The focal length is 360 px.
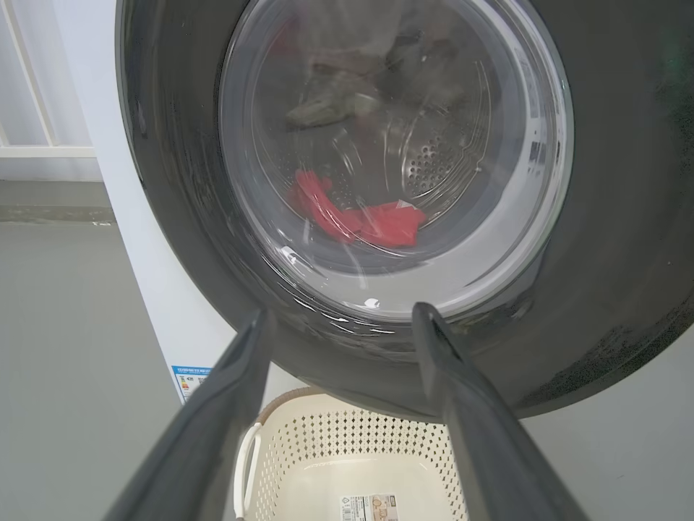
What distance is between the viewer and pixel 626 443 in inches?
22.45

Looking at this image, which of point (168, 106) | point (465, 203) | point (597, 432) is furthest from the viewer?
point (597, 432)

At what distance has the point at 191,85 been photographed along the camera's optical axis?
0.33 meters

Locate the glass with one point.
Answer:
(361, 217)

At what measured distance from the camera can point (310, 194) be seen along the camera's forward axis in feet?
1.53

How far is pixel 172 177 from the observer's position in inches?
13.87

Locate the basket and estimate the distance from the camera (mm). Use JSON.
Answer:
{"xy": [340, 462], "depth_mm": 538}

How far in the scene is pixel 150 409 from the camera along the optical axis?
0.59 metres

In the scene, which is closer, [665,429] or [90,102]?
[90,102]

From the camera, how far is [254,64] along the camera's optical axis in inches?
13.52

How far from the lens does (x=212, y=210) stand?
0.38 m

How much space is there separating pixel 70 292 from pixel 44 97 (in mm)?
645

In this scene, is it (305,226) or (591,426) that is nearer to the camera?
(305,226)

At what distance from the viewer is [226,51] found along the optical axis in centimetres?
32.9

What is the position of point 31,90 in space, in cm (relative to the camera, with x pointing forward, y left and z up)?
(102.1, 94.4, 50.7)

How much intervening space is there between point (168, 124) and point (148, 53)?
0.06m

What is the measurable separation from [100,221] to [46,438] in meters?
0.82

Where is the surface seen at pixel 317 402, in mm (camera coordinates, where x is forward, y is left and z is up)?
(501, 41, -199)

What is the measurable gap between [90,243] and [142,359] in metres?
0.60
